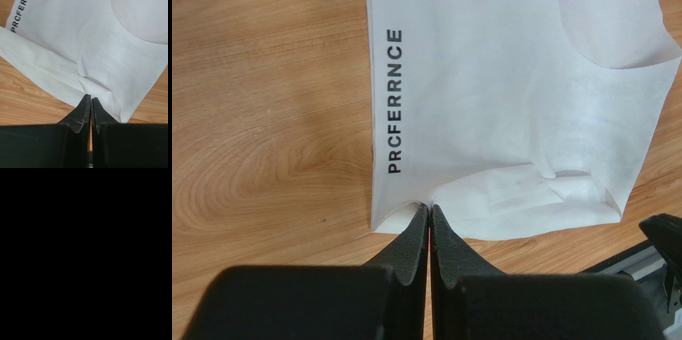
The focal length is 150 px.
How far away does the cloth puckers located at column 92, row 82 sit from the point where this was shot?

21.5 centimeters

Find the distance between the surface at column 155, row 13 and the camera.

18.8 centimeters

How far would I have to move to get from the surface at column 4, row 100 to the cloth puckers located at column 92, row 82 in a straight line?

13.9 centimeters

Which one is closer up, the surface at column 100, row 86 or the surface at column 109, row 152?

the surface at column 109, row 152

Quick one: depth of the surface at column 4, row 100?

23.9 centimeters

